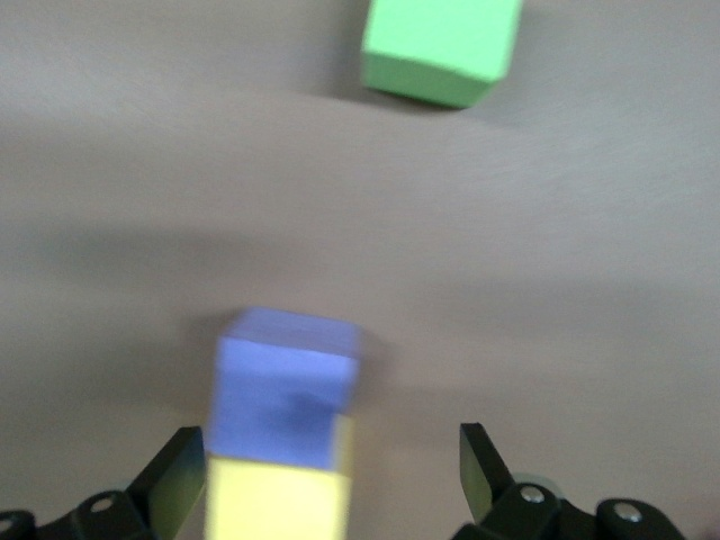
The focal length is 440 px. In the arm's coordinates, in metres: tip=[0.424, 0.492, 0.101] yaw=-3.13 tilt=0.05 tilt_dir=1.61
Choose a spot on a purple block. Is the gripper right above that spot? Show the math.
Purple block: at (286, 376)
Where the gripper would land: (337, 398)
Gap right in the picture ≈ -0.021 m
Gap up in the picture ≈ 0.011 m
Picture right, in the arm's axes = (cos(yaw), sin(yaw)) = (cos(-3.13), sin(-3.13)) = (-1.000, -0.012)
Picture up, in the arm's axes = (-sin(yaw), cos(yaw)) = (0.012, -1.000)
Move = gap right × picture right + gap up × picture up = -0.021 × (-1.000, -0.012) + 0.011 × (0.012, -1.000) = (0.021, -0.011) m
Goal = tip + move = (0.424, 0.492) + (0.021, -0.011) = (0.445, 0.481) m
Length of the move = √(0.021² + (-0.011)²) = 0.024 m
Lined up (within 0.02 m)? 0.024 ≥ 0.02, so no
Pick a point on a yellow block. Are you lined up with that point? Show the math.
Yellow block: at (259, 501)
Where the gripper would land: (337, 398)
Gap right in the picture ≈ -0.037 m
Gap up in the picture ≈ -0.049 m
Picture right, in the arm's axes = (cos(yaw), sin(yaw)) = (cos(-3.13), sin(-3.13)) = (-1.000, -0.012)
Picture up, in the arm's axes = (-sin(yaw), cos(yaw)) = (0.012, -1.000)
Move = gap right × picture right + gap up × picture up = -0.037 × (-1.000, -0.012) + (-0.049) × (0.012, -1.000) = (0.036, 0.049) m
Goal = tip + move = (0.424, 0.492) + (0.036, 0.049) = (0.460, 0.541) m
Length of the move = √(0.036² + 0.049²) = 0.061 m
Lined up (within 0.02 m)? 0.061 ≥ 0.02, so no
